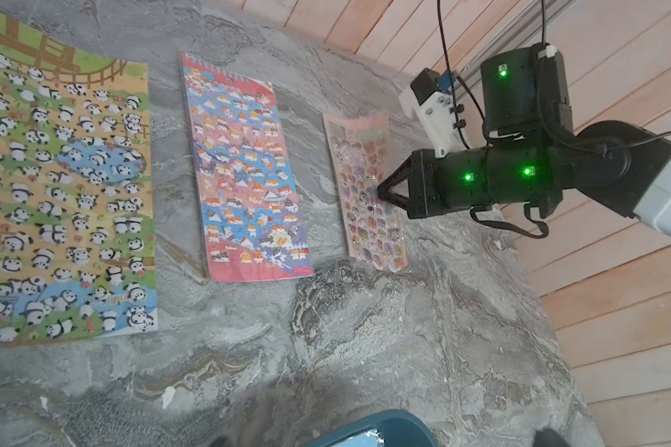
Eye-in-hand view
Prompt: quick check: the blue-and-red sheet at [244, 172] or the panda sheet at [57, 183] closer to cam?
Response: panda sheet

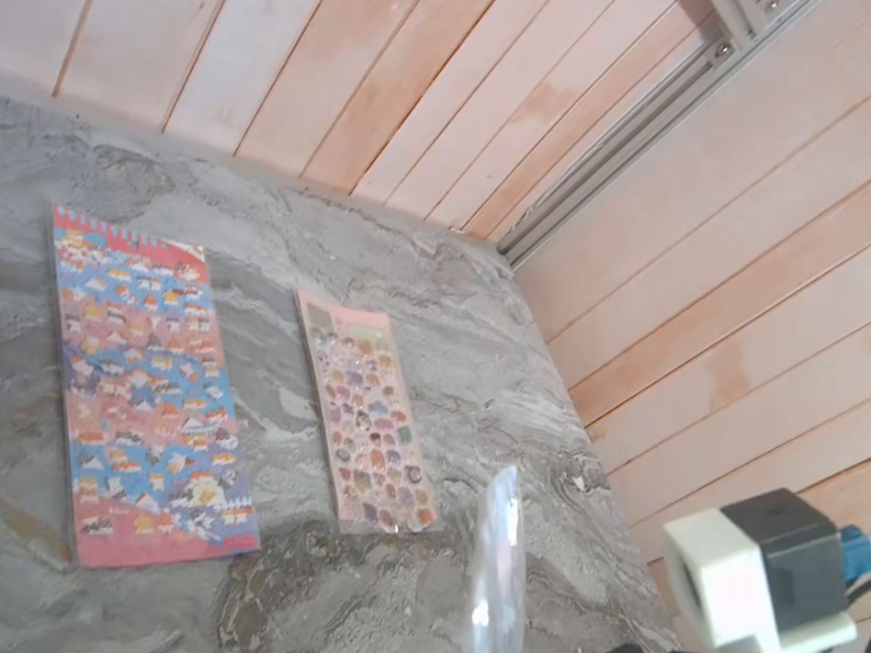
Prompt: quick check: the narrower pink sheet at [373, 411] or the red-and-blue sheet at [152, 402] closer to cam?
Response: red-and-blue sheet

